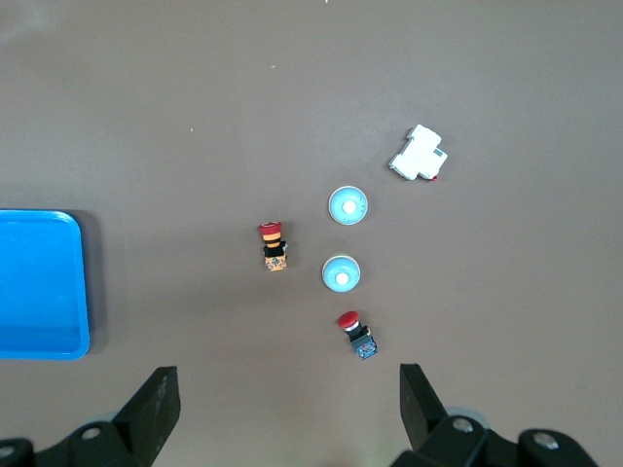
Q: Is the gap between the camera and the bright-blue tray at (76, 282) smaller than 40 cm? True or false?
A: false
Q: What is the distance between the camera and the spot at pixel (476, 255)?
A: 63.8 cm
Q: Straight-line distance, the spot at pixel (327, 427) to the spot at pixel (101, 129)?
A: 65.9 cm
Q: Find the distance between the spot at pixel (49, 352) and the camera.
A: 65.8 cm
